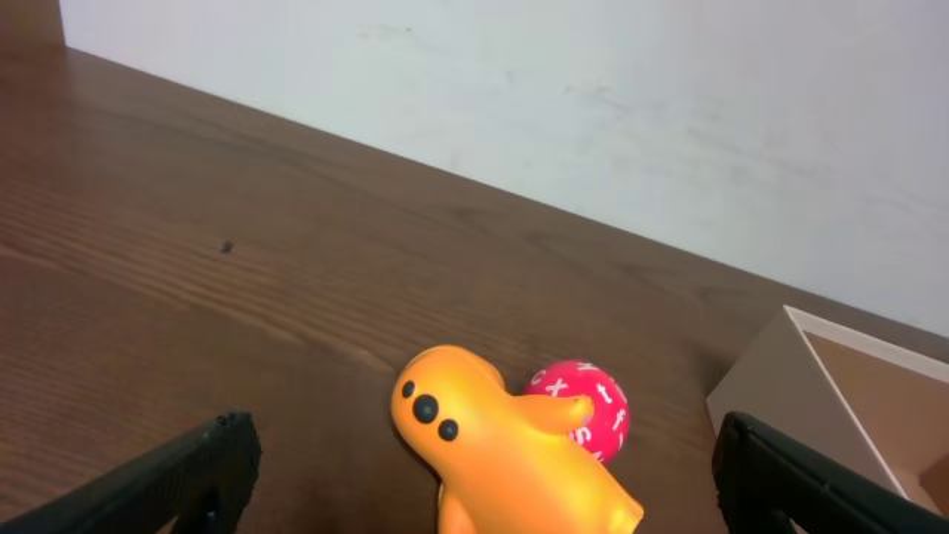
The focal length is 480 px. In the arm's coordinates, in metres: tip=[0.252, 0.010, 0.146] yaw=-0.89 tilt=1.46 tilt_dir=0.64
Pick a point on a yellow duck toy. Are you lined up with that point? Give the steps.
Yellow duck toy: at (525, 484)
Spot straight below the gripper: below the picture
Offset right in the picture: about 0.058 m
Offset up in the picture: about 0.068 m
Picture right, in the arm's axes = (cos(yaw), sin(yaw)) = (cos(-0.89), sin(-0.89)) = (0.629, -0.777)
Picture up, in the arm's axes = (-sin(yaw), cos(yaw)) = (0.777, 0.629)
Move = offset right * picture right + offset up * picture up = 0.058 * (0.629, -0.777) + 0.068 * (0.777, 0.629) = (0.089, -0.002) m
New position = tip + move = (0.252, 0.010) + (0.089, -0.002) = (0.341, 0.008) m
Distance to move = sqrt(0.089^2 + (-0.002)^2) = 0.089 m
Lined up (within 0.02 m)? 0.089 >= 0.02, so no
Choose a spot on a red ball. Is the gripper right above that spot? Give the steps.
Red ball: at (571, 378)
Spot straight below the gripper: below the picture
Offset right in the picture: about 0.090 m
Offset up in the picture: about 0.136 m
Picture right, in the arm's axes = (cos(yaw), sin(yaw)) = (cos(-0.89), sin(-0.89)) = (0.629, -0.777)
Picture up, in the arm's axes = (-sin(yaw), cos(yaw)) = (0.777, 0.629)
Move = offset right * picture right + offset up * picture up = 0.090 * (0.629, -0.777) + 0.136 * (0.777, 0.629) = (0.162, 0.016) m
New position = tip + move = (0.252, 0.010) + (0.162, 0.016) = (0.414, 0.026) m
Distance to move = sqrt(0.162^2 + 0.016^2) = 0.163 m
Lined up (within 0.02 m)? 0.163 >= 0.02, so no
